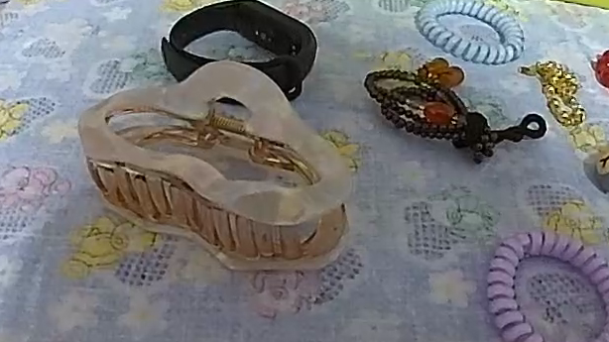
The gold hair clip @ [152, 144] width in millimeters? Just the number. 56
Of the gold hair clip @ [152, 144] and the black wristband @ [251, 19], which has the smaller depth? gold hair clip
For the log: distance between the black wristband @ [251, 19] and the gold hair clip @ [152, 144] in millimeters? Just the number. 100
